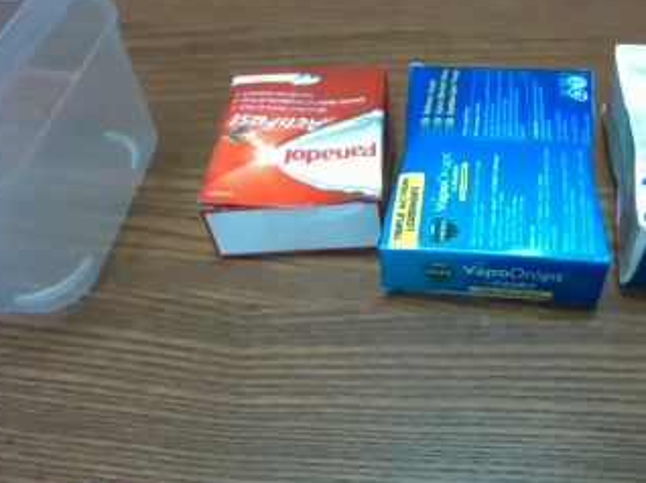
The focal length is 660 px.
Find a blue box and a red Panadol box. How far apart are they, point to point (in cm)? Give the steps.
Blue box: pixel (494, 226), depth ≈ 23.7 cm
Red Panadol box: pixel (291, 195), depth ≈ 25.1 cm
Offset across the image ≈ 7.7 cm
Depth offset = 25.1 − 23.7 = 1.4 cm
Straight-line distance = √(offset across the image² + depth offset²) = √(7.7² + 1.4²) = 7.8 cm
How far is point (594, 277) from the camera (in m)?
0.235
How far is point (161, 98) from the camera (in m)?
0.338
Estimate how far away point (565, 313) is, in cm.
25.0
